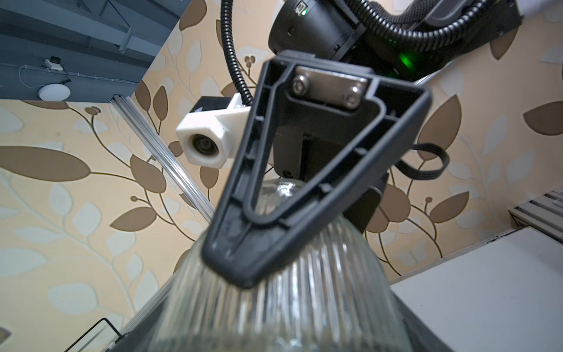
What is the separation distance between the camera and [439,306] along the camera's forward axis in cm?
44.5

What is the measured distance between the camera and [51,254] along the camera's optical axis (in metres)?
0.359

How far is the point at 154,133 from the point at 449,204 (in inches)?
36.79

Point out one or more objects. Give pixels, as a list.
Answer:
- jar (274, 304)

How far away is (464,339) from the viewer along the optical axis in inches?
14.75

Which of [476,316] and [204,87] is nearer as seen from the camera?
[476,316]

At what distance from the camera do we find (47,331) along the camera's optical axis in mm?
312

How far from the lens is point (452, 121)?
0.480m

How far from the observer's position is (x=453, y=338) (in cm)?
38.6

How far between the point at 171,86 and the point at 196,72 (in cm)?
10.3

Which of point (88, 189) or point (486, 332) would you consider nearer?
point (486, 332)

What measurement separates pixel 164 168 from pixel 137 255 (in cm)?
29.0

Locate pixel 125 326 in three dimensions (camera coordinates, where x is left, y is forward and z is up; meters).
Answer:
(0.303, 0.381, -0.274)

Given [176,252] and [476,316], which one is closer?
[476,316]

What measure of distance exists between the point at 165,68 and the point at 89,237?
0.483 m

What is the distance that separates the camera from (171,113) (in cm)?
65.2

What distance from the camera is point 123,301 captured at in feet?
1.313

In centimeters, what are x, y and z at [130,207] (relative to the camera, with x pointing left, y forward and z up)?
(39.3, 51.1, -7.6)
